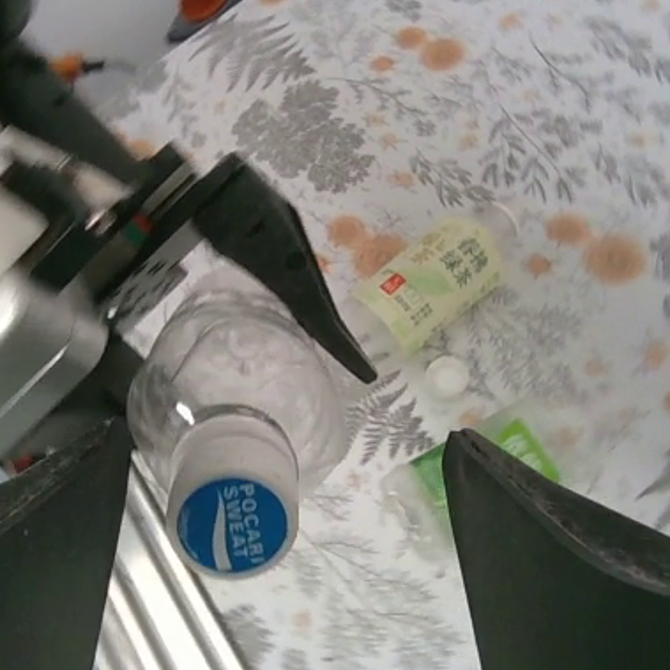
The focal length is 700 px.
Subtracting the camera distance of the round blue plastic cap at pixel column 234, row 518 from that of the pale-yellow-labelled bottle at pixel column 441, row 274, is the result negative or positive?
positive

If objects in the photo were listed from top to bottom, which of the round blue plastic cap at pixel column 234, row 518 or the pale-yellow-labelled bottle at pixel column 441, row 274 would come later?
the round blue plastic cap

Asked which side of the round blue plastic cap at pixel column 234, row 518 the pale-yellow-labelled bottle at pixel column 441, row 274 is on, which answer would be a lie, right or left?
left

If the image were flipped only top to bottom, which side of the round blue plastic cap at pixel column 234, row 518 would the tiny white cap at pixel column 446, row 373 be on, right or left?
right

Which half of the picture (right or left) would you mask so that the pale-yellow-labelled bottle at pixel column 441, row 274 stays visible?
left

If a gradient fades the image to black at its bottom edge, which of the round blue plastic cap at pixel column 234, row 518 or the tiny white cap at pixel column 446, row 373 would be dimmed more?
the round blue plastic cap

